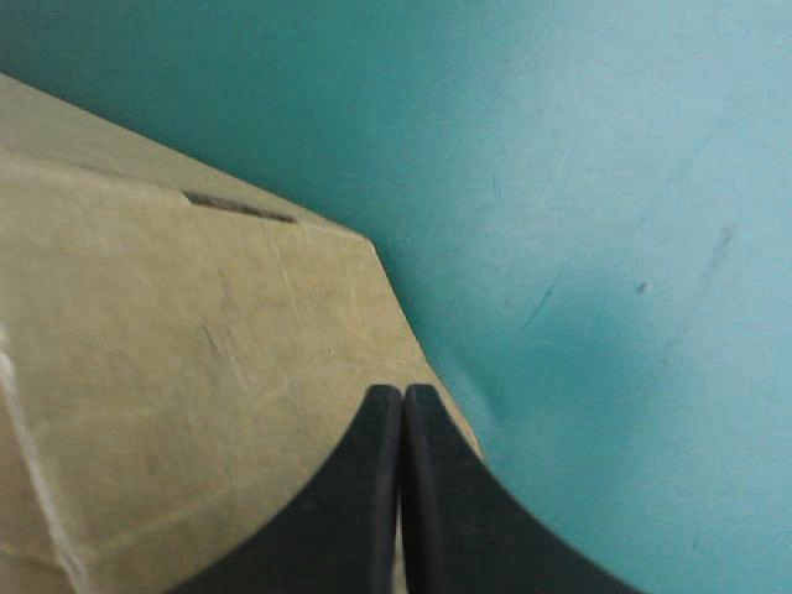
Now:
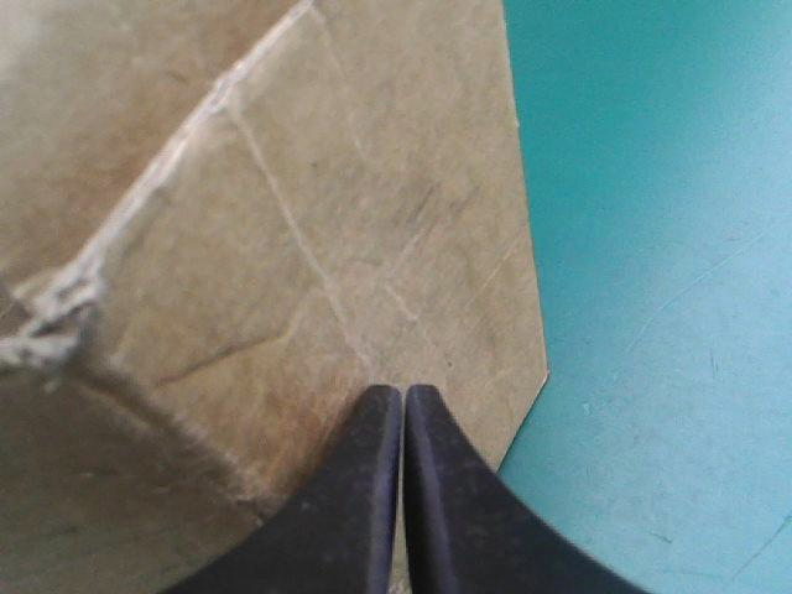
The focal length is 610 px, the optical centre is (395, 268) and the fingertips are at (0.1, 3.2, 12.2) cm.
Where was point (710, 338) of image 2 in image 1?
[493, 163]
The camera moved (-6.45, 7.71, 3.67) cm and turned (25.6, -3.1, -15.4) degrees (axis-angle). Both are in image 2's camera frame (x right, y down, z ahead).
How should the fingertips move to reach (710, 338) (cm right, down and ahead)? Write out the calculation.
In image 1: (493, 163)
Lens distortion: small
Without the rotation = (493, 163) rotated by (-25.6, 3.1, 15.4) degrees = (519, 475)
Parallax in x = 519 - 710 = -191 px
Pixels from centre = 519 - 395 = 124 px
Depth = (focal length · move right - pixels from centre · move ahead) / parallax = (610 · (-6.45) - 124 · 3.67) / (-191) = (-3934.5 - 455.08) / (-191) = -4389.58 / (-191) = 23.0 cm
Right of the camera = (x - centre x) · depth / focal length = (710 - 395) · 23.0 / 610 = 11.9 cm
Down from the camera = (y - centre y) · depth / focal length = (338 - 268) · 23.0 / 610 = 2.6 cm
Offset = (right, down, depth) - fingertips = (11.9, 2.6, 23.0) - (0.1, 3.2, 12.2) = (11.8, -0.6, 10.8) cm
Would the fingertips close on that exact spot? no
